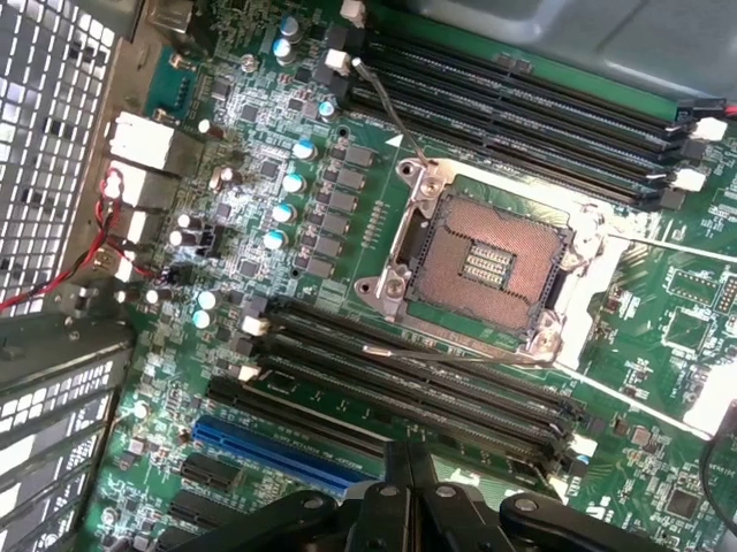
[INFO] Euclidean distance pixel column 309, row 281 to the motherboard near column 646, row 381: 15.8 cm
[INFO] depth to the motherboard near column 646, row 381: 20.0 cm
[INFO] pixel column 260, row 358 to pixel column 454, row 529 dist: 13.5 cm
